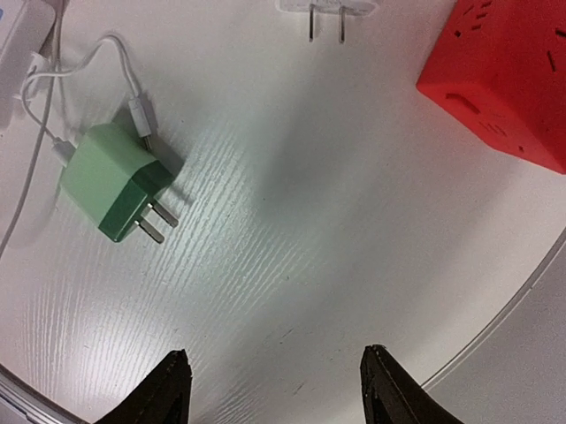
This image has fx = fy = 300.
lens-to-red box near 504,79 distance: 7.0 centimeters
nearer the camera, the loose green plug near 110,177 or the bare table near 309,265: the loose green plug
distance from camera to the spot at 234,26: 12.0 centimeters
